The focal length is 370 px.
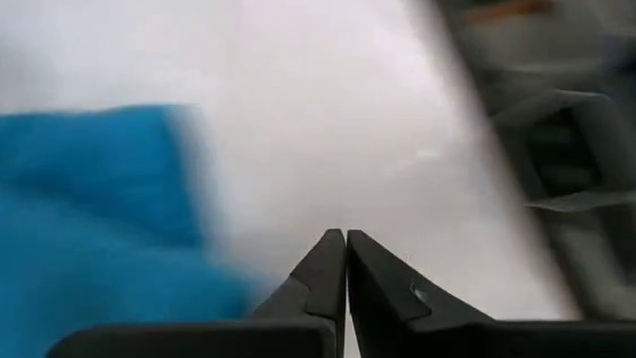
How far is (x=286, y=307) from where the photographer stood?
0.061m

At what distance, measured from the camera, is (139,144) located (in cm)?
15.1

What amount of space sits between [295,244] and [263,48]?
9.7cm

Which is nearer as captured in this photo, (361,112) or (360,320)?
(360,320)

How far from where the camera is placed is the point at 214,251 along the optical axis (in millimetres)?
150

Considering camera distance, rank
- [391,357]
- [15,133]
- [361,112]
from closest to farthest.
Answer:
[391,357] < [15,133] < [361,112]

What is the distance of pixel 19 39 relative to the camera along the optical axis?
15.2cm

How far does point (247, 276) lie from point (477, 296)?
0.367ft

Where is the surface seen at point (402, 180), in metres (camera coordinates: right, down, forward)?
(0.042, 0.001, 0.182)

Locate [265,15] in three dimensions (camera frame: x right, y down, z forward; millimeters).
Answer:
(-27, -83, 185)

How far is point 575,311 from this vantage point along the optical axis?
190 millimetres

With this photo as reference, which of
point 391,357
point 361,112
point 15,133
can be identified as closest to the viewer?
point 391,357

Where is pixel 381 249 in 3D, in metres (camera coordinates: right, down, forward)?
(0.015, 0.017, 0.090)

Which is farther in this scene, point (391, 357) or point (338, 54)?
point (338, 54)

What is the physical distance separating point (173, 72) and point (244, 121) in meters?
0.039

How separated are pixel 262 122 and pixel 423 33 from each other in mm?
109

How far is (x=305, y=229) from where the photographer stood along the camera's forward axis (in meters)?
0.163

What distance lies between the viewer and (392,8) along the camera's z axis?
206 mm

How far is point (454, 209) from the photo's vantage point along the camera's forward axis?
0.185 m

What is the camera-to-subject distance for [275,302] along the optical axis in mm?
64

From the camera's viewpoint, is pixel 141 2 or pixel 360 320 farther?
pixel 141 2

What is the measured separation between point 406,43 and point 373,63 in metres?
0.026

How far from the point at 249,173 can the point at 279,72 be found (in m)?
0.054
